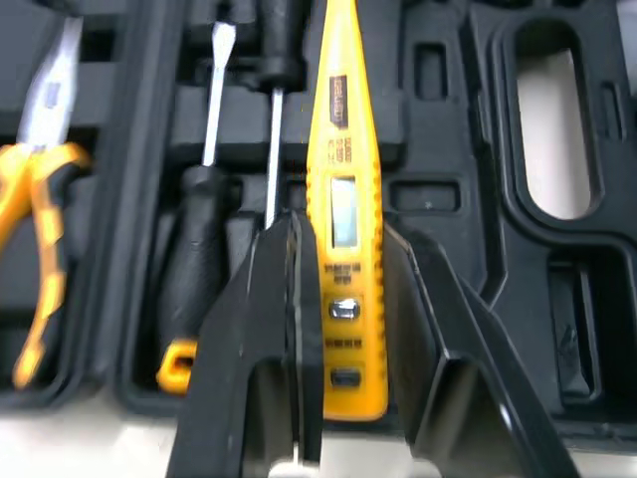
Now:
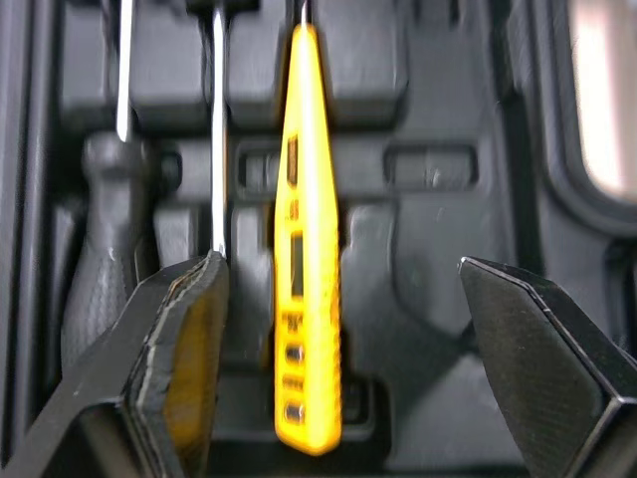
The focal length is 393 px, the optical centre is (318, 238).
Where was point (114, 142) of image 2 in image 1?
[203, 170]
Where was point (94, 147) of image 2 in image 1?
[189, 172]
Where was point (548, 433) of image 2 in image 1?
on the gripper
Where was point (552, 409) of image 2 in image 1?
on the gripper
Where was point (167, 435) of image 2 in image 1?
on the gripper
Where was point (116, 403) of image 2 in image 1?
on the gripper
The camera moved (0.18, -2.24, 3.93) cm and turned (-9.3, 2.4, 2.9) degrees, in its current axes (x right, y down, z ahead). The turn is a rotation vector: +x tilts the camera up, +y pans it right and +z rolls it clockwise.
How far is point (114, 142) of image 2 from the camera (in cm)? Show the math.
In image 1: (203, 170)
Lens distortion: small
Corrected for the turn = (203, 170) rotated by (9.3, -2.4, -2.9) degrees = (174, 107)
Parallax in x = 174 - 114 = 60 px
Pixels from centre = 174 - 318 = -144 px
Depth = (focal length * move right - pixels from centre * move ahead) / parallax = (393 * 0.18 - (-144) * 3.93) / 60 = (70.74 - (-565.92)) / 60 = 636.66 / 60 = 10.6 cm
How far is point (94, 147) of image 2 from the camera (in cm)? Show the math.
In image 1: (189, 172)
Lens distortion: small
Corrected for the turn = (189, 172) rotated by (9.3, -2.4, -2.9) degrees = (160, 110)
Parallax in x = 160 - 94 = 66 px
Pixels from centre = 160 - 318 = -158 px
Depth = (focal length * move right - pixels from centre * move ahead) / parallax = (393 * 0.18 - (-158) * 3.93) / 66 = (70.74 - (-620.94)) / 66 = 691.68 / 66 = 10.5 cm
